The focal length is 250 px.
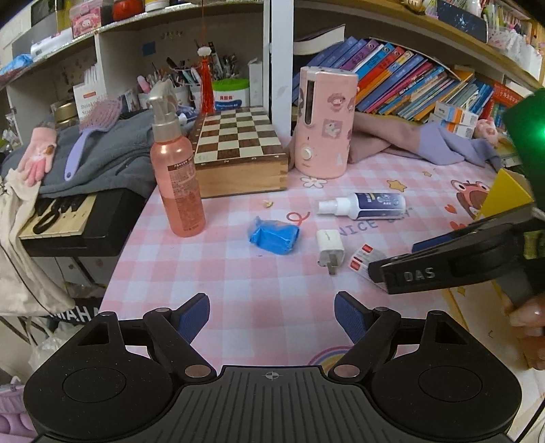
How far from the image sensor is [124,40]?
1.456ft

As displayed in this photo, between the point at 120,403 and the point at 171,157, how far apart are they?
0.22m

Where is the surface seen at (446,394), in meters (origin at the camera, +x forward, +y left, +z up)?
(0.043, -0.043, -0.039)

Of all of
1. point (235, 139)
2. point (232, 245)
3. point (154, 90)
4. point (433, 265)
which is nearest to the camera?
point (433, 265)

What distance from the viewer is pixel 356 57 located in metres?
0.46

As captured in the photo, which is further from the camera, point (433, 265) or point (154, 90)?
point (154, 90)

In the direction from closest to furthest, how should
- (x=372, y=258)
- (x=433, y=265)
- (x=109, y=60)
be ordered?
1. (x=433, y=265)
2. (x=372, y=258)
3. (x=109, y=60)

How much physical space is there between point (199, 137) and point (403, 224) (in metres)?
0.34

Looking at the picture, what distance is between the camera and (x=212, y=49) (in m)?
0.54

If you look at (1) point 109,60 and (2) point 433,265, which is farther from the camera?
(1) point 109,60

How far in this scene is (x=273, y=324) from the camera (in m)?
0.21

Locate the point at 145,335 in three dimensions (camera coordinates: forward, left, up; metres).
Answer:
(0.083, 0.049, -0.038)

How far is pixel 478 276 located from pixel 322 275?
168mm

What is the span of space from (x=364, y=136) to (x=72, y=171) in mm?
541

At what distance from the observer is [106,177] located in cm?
31.6

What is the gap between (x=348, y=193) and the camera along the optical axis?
14.16 inches

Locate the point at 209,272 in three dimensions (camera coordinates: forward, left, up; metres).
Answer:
(0.252, 0.065, -0.038)

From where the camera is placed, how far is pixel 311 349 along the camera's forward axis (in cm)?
19.5

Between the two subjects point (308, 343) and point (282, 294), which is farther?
point (282, 294)

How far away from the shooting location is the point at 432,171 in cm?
43.5

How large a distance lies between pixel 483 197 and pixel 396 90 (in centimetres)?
33.3

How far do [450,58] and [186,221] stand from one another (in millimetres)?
866

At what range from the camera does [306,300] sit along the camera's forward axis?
230 millimetres
